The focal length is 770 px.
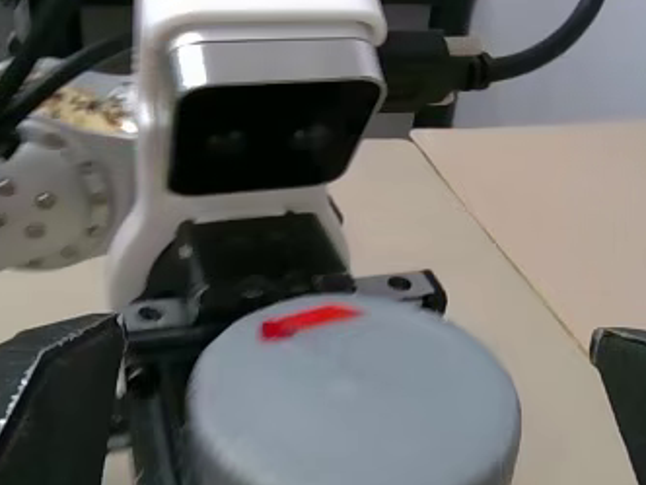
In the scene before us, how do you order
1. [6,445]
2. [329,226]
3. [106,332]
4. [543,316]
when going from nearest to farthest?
[6,445]
[106,332]
[329,226]
[543,316]

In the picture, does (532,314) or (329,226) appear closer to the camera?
(329,226)

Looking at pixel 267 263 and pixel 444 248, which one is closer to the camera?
pixel 267 263

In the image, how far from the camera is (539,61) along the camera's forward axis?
0.176 metres

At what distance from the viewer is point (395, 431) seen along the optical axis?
0.331 feet

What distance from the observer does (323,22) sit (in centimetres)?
14.5

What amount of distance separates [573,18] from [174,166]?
9.6cm

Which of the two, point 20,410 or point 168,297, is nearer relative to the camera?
point 20,410

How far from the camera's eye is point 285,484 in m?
0.092

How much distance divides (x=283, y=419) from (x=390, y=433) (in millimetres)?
14

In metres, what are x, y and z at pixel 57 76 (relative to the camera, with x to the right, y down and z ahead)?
(-0.057, -0.036, 0.165)

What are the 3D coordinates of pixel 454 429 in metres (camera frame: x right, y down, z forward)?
(0.017, 0.025, 0.101)

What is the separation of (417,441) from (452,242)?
47.8cm

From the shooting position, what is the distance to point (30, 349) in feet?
0.254

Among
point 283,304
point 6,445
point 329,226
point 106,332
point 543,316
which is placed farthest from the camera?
point 543,316

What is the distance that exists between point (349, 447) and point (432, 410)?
0.044 ft

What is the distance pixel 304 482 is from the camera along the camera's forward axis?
0.092 metres

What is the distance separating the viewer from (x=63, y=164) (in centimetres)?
23.1

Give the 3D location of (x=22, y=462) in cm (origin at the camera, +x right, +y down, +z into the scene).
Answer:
(-2.6, 1.9, 6.6)

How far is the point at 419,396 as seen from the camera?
107 mm

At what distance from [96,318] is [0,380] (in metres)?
0.022

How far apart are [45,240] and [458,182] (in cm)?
46.4

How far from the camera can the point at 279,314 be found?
0.128 metres
